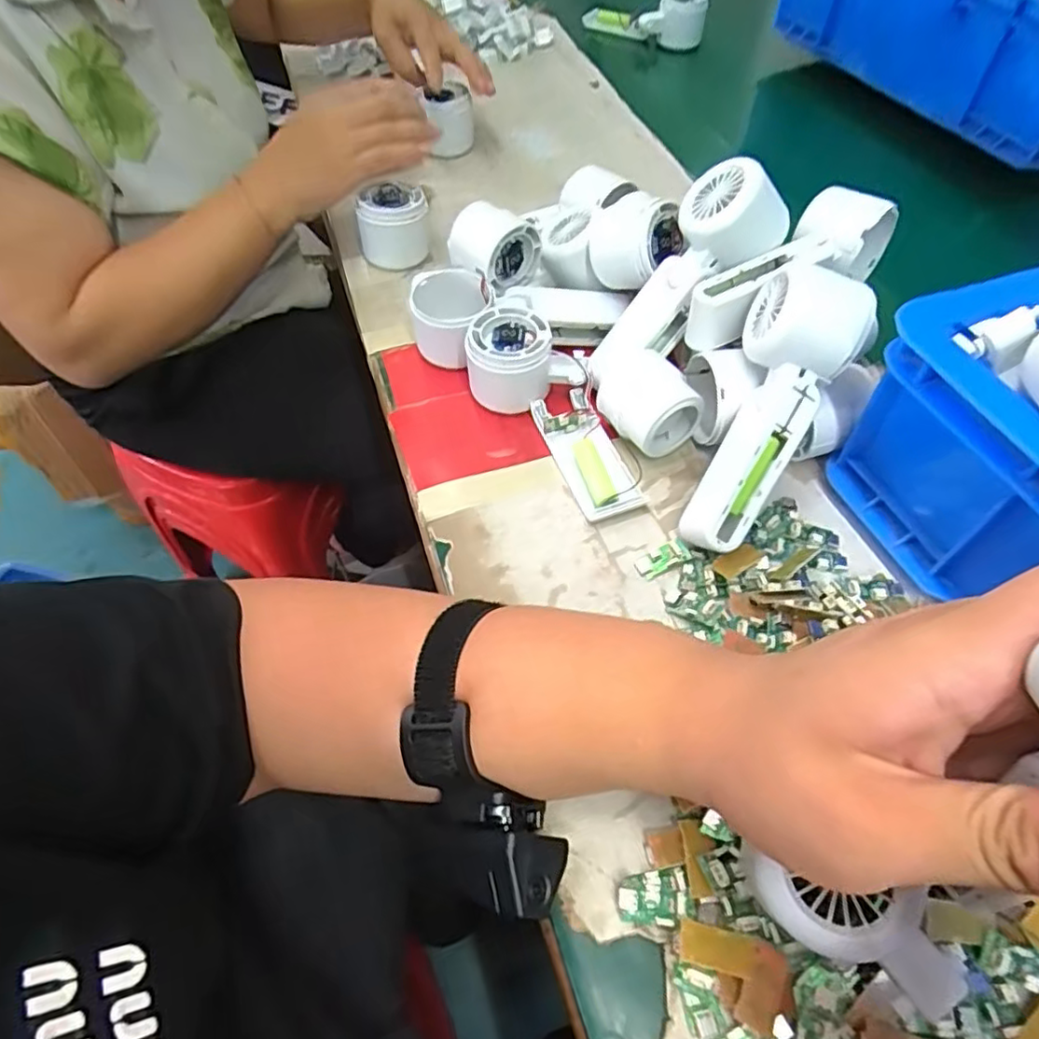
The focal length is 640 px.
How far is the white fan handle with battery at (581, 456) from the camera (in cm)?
41.7
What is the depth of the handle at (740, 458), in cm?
35.7
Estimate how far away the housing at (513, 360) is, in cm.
44.3
